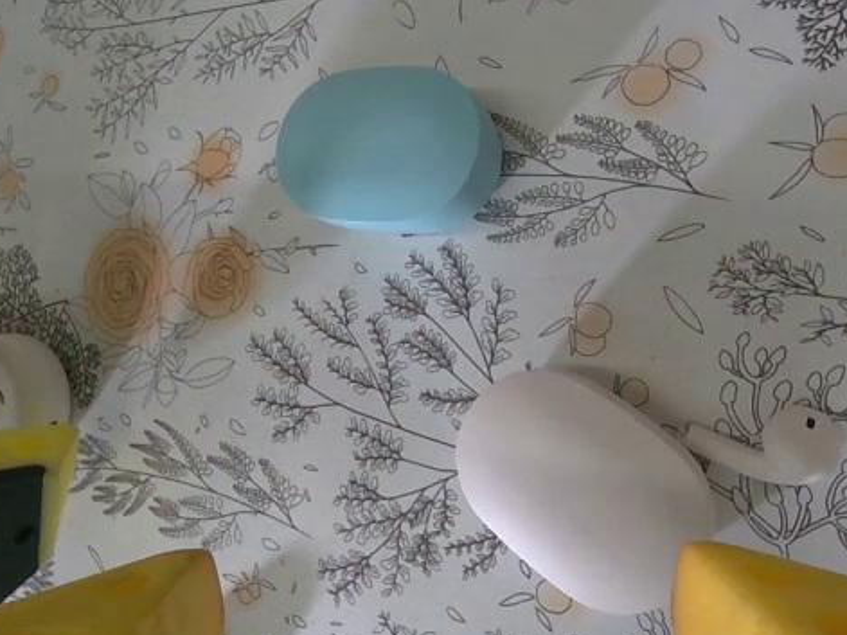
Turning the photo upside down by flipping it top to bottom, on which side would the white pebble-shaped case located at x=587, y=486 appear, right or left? right
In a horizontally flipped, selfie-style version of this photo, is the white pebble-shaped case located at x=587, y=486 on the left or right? left
